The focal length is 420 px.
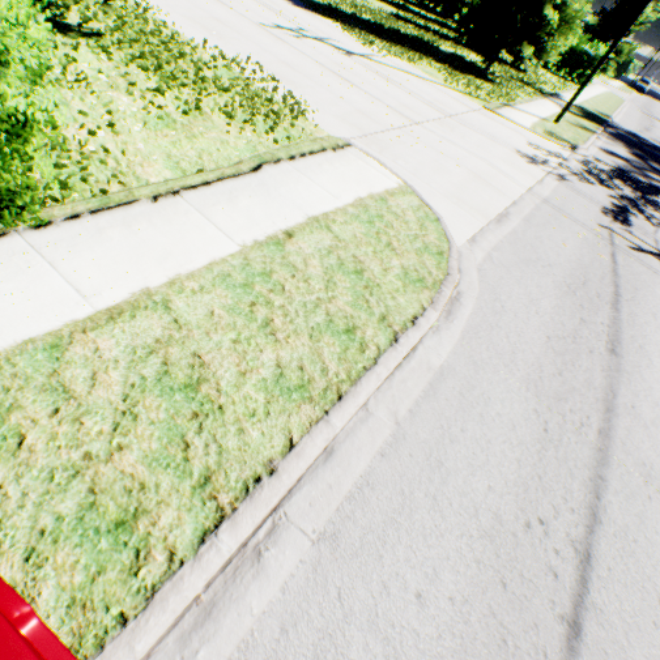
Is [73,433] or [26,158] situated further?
[26,158]

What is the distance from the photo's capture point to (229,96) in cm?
761

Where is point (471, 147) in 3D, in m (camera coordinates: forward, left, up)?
(11.02, -3.63, 4.78)

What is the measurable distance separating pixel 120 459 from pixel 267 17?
49.1ft

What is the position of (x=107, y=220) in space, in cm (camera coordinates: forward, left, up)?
(409, 229, 113)

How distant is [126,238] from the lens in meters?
4.02

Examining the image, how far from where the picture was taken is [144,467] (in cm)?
272

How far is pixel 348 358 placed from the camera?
4127 mm

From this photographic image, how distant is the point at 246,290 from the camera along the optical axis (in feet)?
13.7

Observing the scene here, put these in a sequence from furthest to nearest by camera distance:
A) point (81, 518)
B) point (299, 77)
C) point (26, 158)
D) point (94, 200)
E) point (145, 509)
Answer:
point (299, 77) > point (94, 200) > point (26, 158) > point (145, 509) > point (81, 518)

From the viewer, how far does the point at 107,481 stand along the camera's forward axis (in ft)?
8.45

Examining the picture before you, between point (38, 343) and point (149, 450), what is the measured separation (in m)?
1.19

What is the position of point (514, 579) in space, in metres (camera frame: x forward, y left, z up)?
(3.42, -1.40, -1.91)

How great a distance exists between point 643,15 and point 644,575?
72651mm

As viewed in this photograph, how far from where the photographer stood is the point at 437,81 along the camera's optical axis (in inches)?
616

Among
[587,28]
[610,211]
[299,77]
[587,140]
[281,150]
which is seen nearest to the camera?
[281,150]

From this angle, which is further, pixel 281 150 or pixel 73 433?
pixel 281 150

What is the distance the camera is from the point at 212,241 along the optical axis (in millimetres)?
4506

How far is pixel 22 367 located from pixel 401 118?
10567 millimetres

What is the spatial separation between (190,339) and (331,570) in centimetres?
206

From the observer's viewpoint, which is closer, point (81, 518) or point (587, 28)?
point (81, 518)

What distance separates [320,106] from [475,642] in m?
9.39

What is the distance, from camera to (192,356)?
3.43 m
